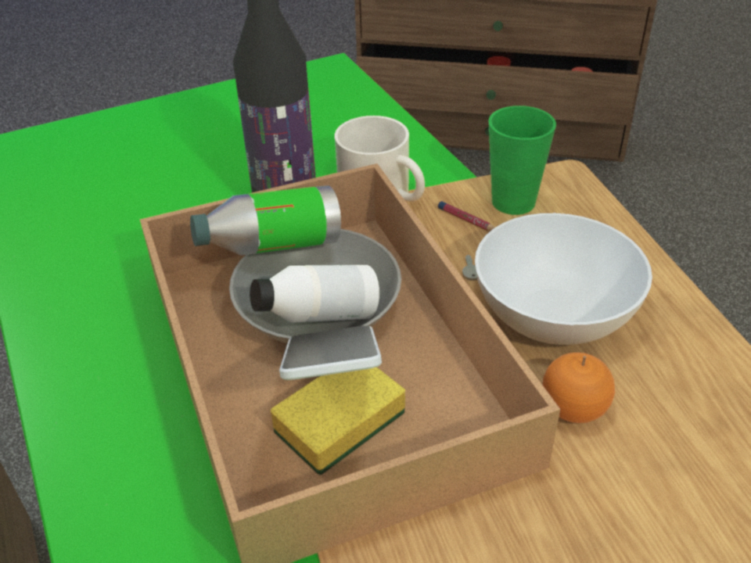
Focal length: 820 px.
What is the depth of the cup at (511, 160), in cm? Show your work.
Real size ≈ 6.1 cm
Edge pixels: (490, 160), (546, 160)
Size in pixels = 546 − 490 = 56 px
Distance from the camera = focal length × real size / size in pixels = 820 × 6.1 / 56 = 89.3 cm
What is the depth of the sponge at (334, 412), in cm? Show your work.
Real size ≈ 10.4 cm
Edge pixels: (289, 446), (386, 375)
Size in pixels = √((386 − 289)² + (446 − 375)²) = 120 px
Distance from the camera = focal length × real size / size in pixels = 820 × 10.4 / 120 = 71.1 cm
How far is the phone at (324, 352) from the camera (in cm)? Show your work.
Real size ≈ 7.2 cm
Edge pixels: (283, 359), (377, 345)
Size in pixels = √((377 − 283)² + (359 − 345)²) = 95 px
Distance from the camera = focal length × real size / size in pixels = 820 × 7.2 / 95 = 62.1 cm
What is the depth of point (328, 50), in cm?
311.7
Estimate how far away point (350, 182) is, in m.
0.897
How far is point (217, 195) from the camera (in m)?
0.999
